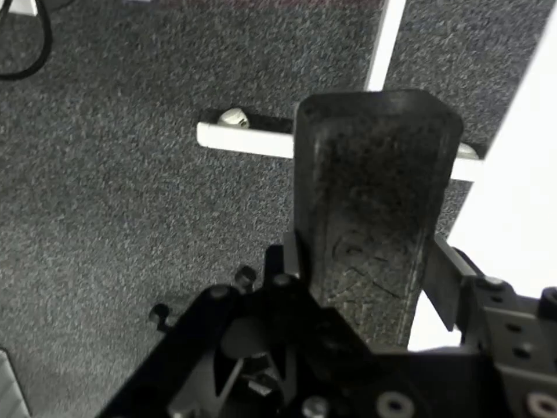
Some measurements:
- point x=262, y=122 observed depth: 1.03 m.
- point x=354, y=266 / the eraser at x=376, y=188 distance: 0.03 m.
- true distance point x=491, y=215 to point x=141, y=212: 1.14 m.
